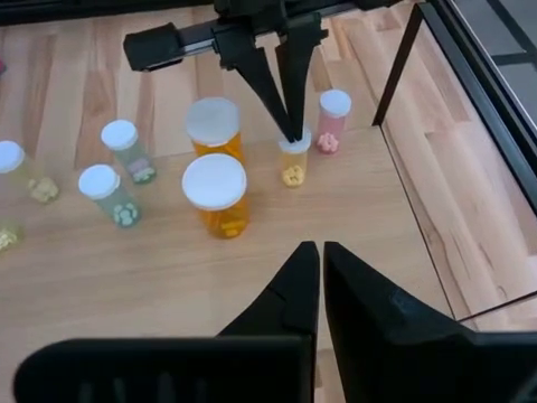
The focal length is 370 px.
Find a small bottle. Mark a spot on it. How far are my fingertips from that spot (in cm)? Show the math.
Where the fingertips would meet: at (325, 260), depth ≈ 10.9 cm
Small bottle: at (119, 134), depth ≈ 28.3 cm
Forward = object depth − fingertip depth = 28.3 − 10.9 = 17.4 cm
Right of the fingertips ≈ -14.4 cm
Down from the fingertips ≈ -6.8 cm
Distance = √(forward² + right² + down²) = √(17.4² + (-14.4)² + (-6.8)²) = 23.6 cm
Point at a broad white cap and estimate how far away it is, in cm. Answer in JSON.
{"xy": [1, 158], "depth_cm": 27.1}
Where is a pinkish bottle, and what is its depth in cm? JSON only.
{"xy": [335, 101], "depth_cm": 30.2}
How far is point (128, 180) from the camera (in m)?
0.333
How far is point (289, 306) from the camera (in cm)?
6.7
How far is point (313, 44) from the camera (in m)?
0.240
